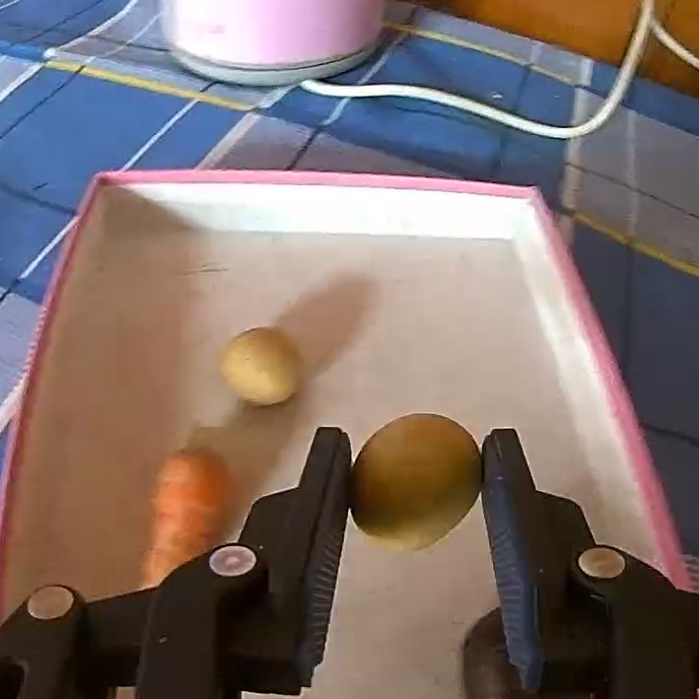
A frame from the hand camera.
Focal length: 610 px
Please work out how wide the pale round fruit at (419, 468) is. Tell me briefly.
Looks like 0.9 inches.
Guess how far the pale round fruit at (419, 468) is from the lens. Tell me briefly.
Estimated at 4.2 inches.
